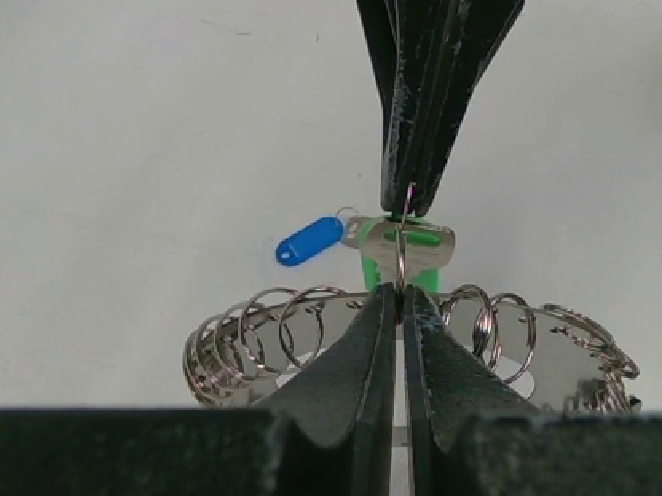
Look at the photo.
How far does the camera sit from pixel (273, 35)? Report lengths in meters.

0.551 meters

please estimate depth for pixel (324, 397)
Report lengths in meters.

0.083 meters

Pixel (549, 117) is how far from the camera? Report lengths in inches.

17.6 inches

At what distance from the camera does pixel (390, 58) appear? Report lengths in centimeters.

16.7 centimeters

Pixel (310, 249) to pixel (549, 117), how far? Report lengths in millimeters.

202 millimeters

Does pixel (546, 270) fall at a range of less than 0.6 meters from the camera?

Yes

